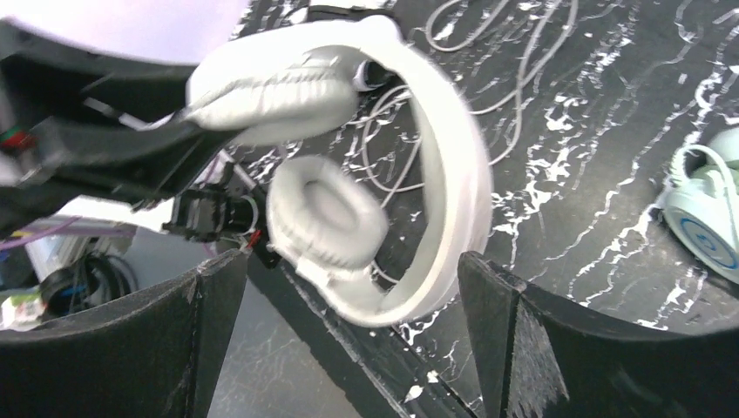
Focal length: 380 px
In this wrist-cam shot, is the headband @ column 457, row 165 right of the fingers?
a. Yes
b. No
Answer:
a. Yes
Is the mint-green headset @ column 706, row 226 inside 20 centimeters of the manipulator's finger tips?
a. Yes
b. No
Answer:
b. No
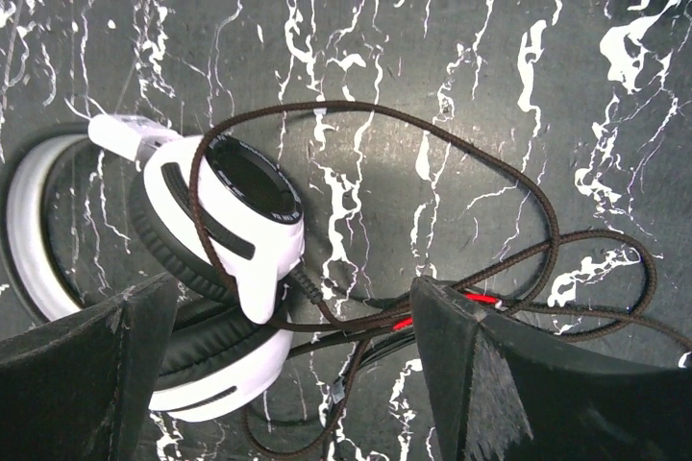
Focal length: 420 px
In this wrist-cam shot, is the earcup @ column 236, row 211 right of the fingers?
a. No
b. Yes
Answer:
a. No
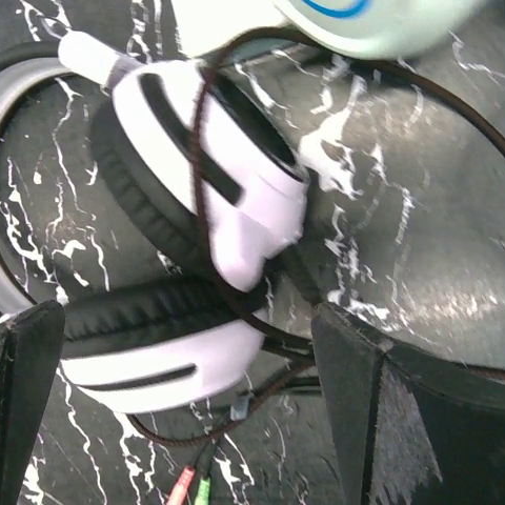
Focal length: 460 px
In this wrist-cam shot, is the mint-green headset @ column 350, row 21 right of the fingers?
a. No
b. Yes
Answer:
b. Yes
